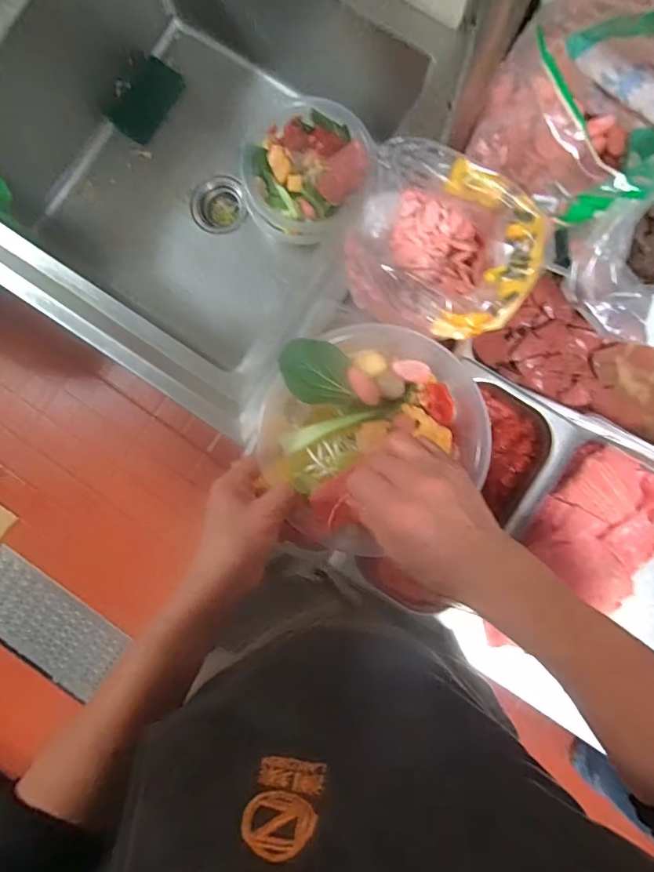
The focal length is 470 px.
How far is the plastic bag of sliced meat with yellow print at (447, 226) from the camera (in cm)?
52.4
